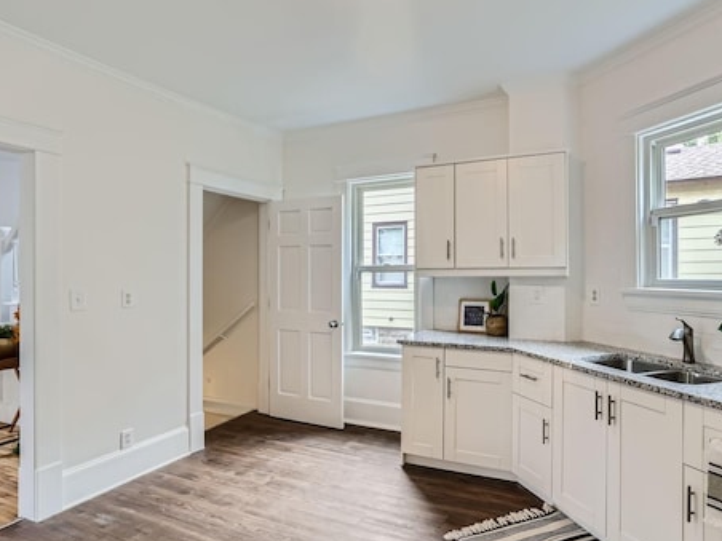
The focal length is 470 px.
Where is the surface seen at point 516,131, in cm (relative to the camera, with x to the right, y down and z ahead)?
(111, -98, 330)

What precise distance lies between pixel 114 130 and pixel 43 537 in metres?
2.35

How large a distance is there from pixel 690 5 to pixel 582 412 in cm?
212

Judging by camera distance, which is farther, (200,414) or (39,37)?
(200,414)

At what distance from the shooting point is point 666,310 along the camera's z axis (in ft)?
8.11

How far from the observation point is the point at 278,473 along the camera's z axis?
321cm

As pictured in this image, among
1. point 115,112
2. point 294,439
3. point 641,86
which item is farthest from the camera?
point 294,439

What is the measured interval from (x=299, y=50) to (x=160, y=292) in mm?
1879

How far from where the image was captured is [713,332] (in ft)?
7.31

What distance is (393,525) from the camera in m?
2.47

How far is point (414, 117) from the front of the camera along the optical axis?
396 centimetres

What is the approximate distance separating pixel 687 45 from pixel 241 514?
354cm

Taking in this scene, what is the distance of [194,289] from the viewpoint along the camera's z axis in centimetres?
370

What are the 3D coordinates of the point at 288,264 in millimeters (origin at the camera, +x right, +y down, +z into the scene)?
(-643, -48, 4422)

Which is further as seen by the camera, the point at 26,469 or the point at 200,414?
the point at 200,414

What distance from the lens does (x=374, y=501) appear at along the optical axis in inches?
108

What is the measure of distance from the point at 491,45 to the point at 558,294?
1.61 m

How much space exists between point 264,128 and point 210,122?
61 centimetres

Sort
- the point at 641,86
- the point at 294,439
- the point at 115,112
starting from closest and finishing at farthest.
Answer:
the point at 641,86 < the point at 115,112 < the point at 294,439

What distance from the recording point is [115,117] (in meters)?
3.22

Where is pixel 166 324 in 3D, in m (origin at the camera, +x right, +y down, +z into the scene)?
(-1.36, 0.40, 3.51)

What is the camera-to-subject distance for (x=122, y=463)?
3.16m

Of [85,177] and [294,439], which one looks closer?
[85,177]
